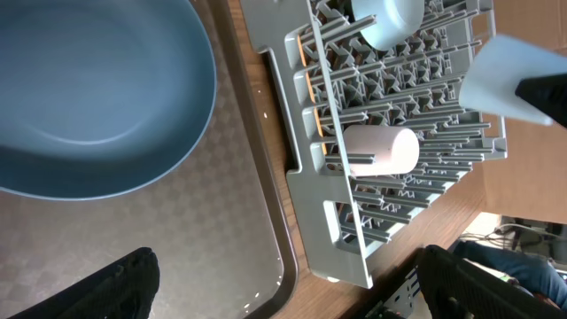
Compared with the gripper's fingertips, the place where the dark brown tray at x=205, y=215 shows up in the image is higher.
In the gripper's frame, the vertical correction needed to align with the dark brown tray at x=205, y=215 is 12.0 cm down.
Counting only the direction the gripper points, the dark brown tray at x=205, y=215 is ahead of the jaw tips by 18.3 cm.
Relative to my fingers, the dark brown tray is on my left.
